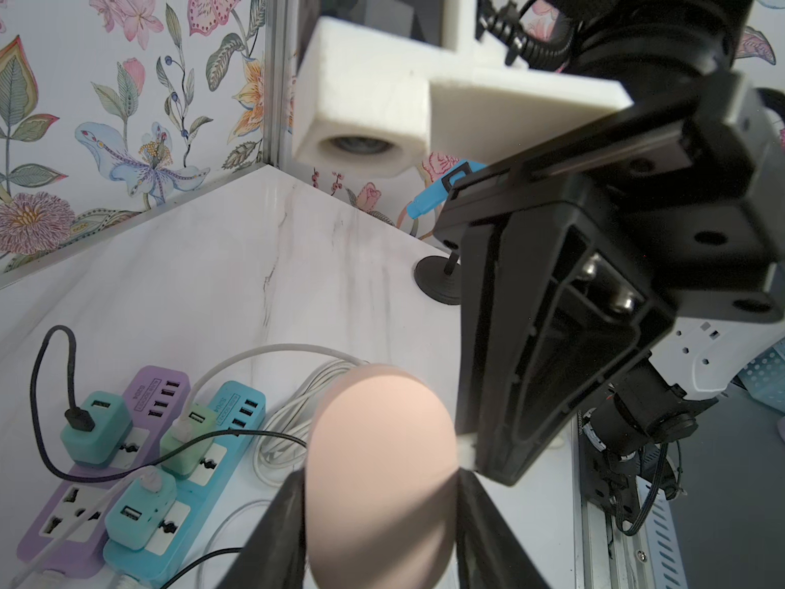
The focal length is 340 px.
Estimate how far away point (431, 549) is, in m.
0.079
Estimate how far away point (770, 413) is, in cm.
62.7
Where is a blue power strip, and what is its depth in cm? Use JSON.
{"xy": [153, 563], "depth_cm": 25.3}
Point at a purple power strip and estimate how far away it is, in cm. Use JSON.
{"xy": [157, 391], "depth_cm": 33.8}
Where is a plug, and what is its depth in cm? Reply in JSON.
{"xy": [99, 425], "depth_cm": 26.4}
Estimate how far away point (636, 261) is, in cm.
11.1
